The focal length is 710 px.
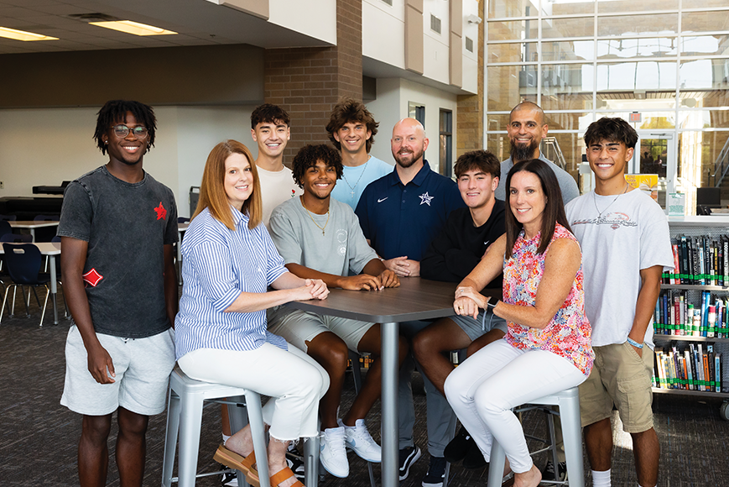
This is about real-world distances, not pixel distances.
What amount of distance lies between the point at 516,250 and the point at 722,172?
43.2 feet

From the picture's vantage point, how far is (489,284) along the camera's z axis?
3236 millimetres

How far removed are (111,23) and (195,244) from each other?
6867 millimetres

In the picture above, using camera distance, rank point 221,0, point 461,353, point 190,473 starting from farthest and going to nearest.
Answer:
point 221,0, point 461,353, point 190,473

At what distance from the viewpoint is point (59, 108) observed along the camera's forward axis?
39.9ft

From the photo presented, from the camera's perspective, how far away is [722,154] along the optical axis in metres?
14.0

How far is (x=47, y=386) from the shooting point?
206 inches

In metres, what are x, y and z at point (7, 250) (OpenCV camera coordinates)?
(-3.77, 0.08, 7.61)

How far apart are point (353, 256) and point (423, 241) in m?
0.38

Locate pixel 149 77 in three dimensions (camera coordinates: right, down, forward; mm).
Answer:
(-3129, -2415, 10488)

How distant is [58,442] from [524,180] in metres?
3.05

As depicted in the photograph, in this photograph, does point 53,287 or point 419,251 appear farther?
point 53,287

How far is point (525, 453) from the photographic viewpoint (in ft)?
8.43

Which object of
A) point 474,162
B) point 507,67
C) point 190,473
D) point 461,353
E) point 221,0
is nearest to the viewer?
point 190,473

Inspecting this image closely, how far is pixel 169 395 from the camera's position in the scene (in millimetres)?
2855

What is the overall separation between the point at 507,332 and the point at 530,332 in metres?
0.29

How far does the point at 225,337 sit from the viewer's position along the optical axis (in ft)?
8.43

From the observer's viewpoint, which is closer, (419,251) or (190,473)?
(190,473)

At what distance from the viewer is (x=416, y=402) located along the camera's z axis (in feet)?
15.7

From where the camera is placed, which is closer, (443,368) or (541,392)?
(541,392)

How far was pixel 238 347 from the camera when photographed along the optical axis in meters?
2.57

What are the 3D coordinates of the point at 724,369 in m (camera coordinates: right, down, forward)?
(2.25, 0.79, 4.43)

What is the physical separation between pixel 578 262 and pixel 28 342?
5792mm
